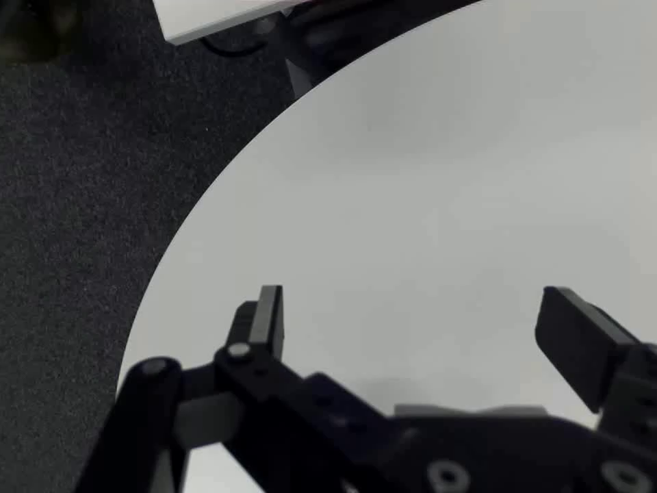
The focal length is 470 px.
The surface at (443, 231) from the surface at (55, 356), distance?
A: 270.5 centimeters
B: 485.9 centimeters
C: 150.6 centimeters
C: 150.6 centimeters
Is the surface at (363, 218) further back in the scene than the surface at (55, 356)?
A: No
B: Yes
A: No
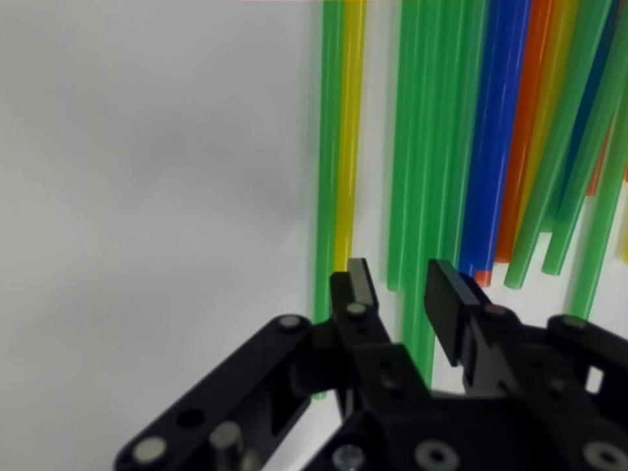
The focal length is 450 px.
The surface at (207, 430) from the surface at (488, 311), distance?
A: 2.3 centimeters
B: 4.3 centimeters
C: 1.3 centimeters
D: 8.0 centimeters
D: 8.0 centimeters
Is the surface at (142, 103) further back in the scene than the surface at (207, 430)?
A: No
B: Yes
B: Yes
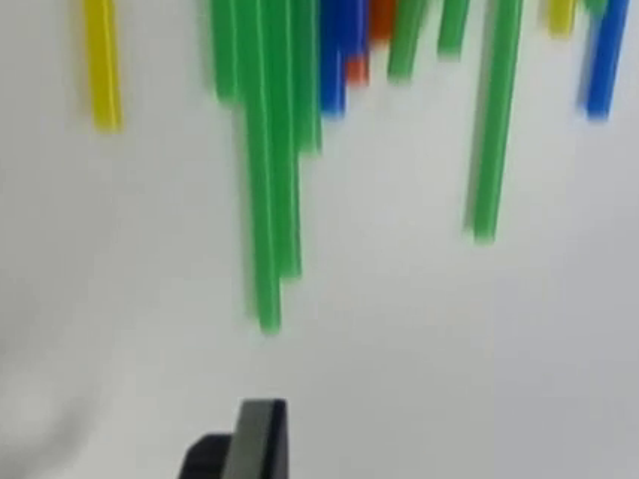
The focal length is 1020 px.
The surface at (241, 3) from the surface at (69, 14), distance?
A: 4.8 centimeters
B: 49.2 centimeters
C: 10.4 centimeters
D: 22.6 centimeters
A: 4.8 centimeters
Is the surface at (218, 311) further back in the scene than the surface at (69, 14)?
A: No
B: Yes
B: Yes
